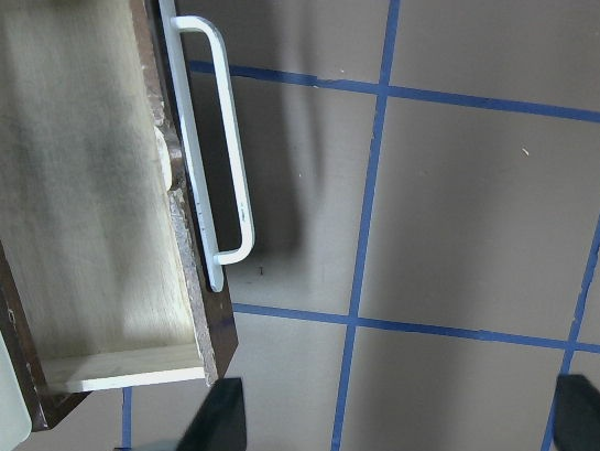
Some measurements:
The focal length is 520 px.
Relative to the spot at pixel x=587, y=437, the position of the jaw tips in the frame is higher.
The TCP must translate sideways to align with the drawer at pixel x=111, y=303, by 9 in to the left.
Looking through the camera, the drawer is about 16 in away.
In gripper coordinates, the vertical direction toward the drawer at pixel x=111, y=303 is down.
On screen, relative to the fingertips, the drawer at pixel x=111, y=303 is higher.
